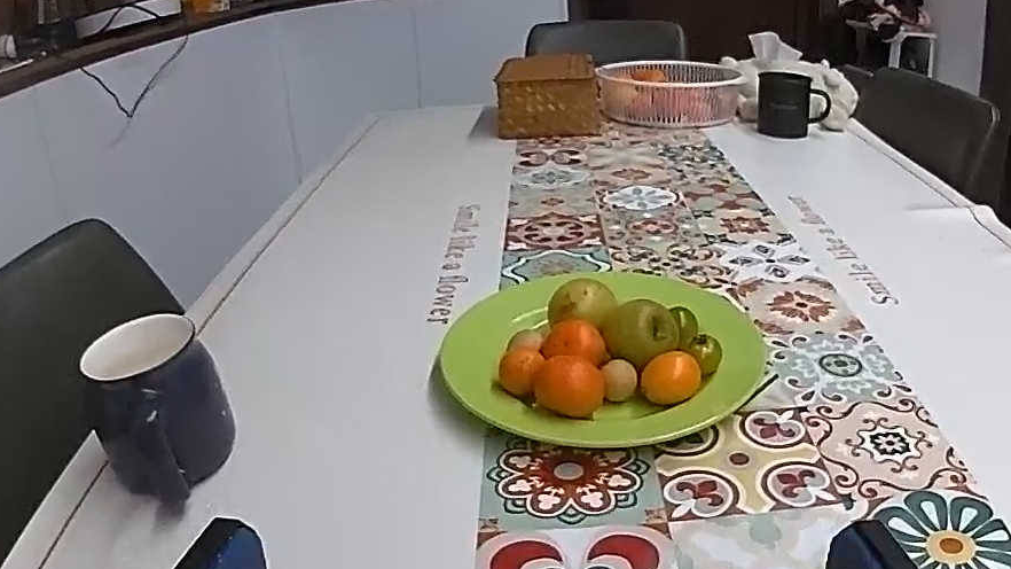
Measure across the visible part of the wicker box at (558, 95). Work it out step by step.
Real size ≈ 15.2 cm
Edges: (497, 98), (597, 94)
Size in pixels = √((597 - 497)² + (98 - 94)²) = 100 px
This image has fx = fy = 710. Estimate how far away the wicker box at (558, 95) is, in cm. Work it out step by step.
Distance = focal length · real size / size in pixels = 710 · 15.2 / 100 = 107.9 cm
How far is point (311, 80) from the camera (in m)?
2.030
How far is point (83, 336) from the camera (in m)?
0.515
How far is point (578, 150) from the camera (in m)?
0.992
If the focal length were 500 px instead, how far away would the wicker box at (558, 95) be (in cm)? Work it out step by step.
Distance = focal length · real size / size in pixels = 500 · 15.2 / 100 = 76.0 cm
